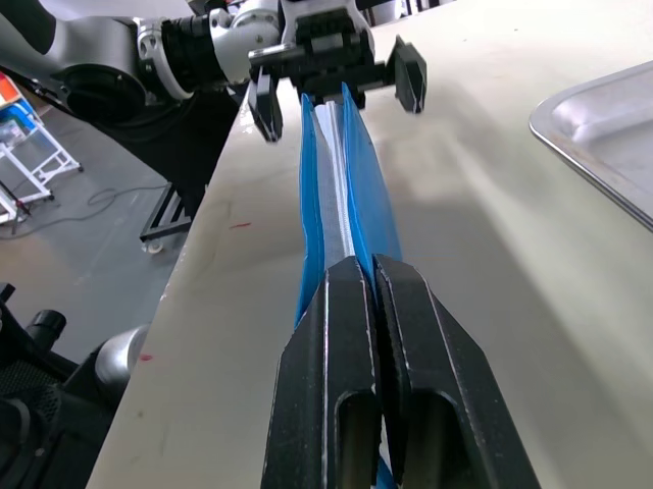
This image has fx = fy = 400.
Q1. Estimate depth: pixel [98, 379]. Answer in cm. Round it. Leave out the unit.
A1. 39

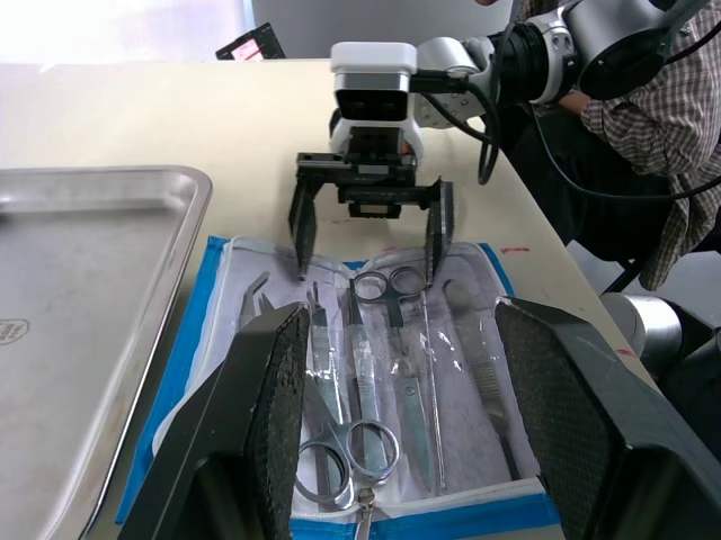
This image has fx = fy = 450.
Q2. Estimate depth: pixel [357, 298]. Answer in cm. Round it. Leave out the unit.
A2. 26

